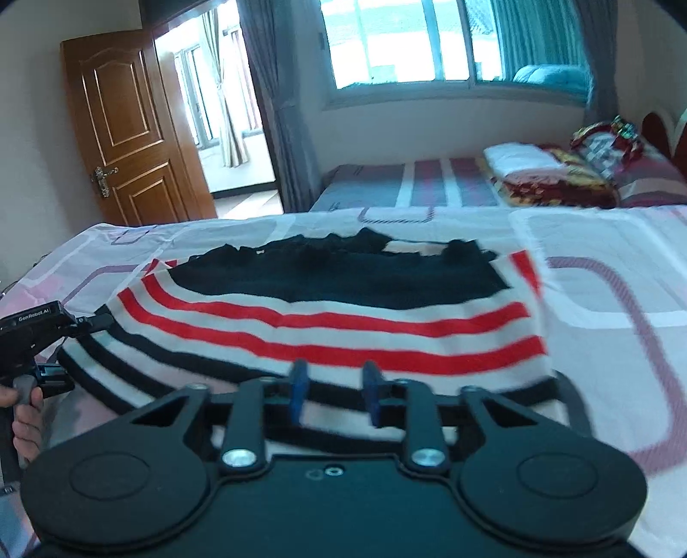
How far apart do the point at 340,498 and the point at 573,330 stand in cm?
24.7

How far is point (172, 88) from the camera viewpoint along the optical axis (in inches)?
69.76

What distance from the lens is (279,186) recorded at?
1886 millimetres

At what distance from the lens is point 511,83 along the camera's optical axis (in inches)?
52.89

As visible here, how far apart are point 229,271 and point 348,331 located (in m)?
0.180

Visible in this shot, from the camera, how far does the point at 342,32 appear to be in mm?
1435

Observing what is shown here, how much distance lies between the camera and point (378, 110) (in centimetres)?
158.8

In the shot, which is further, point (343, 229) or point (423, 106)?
point (423, 106)

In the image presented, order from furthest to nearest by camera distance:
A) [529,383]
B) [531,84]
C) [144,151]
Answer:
[144,151] > [531,84] > [529,383]

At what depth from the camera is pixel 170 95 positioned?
1759 mm

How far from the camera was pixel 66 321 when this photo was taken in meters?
0.217

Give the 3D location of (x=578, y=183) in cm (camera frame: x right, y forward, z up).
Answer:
(92.6, 91.8, 41.6)

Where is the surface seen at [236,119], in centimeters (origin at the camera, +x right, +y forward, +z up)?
(-118.5, 316.5, 197.9)

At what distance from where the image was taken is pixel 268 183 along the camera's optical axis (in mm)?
3314

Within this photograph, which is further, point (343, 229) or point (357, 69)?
point (357, 69)

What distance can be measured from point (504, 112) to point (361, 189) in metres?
1.002

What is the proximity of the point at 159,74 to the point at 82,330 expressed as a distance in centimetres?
233.4

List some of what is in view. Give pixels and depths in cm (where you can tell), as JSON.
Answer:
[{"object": "wooden door", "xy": [128, 128], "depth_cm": 148.9}, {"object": "window", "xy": [411, 38]}, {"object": "bed sheet", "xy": [601, 274], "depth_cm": 25.1}, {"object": "small knitted sweater", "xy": [326, 317], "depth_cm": 26.4}]
